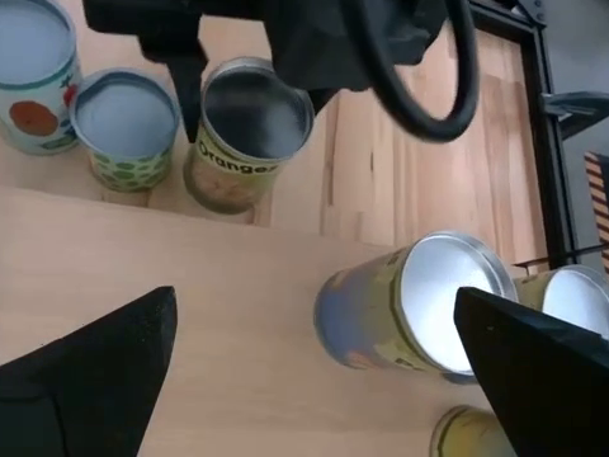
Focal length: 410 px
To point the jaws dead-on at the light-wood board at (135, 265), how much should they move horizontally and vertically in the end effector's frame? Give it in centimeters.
Left 9.9 centimetres / down 5.0 centimetres.

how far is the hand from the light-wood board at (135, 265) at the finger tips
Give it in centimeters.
About 16.7 centimetres.

